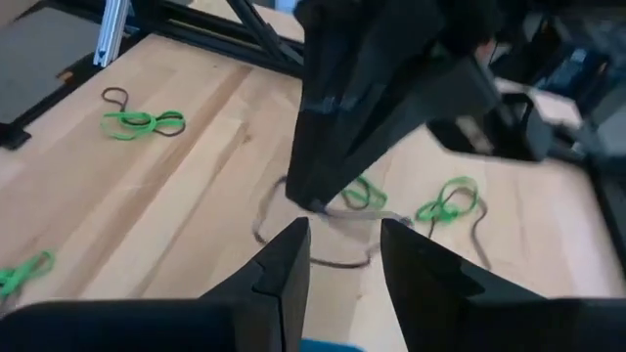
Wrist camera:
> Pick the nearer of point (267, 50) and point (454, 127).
Point (454, 127).
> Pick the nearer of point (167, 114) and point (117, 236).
Point (117, 236).
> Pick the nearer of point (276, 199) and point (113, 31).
Point (276, 199).
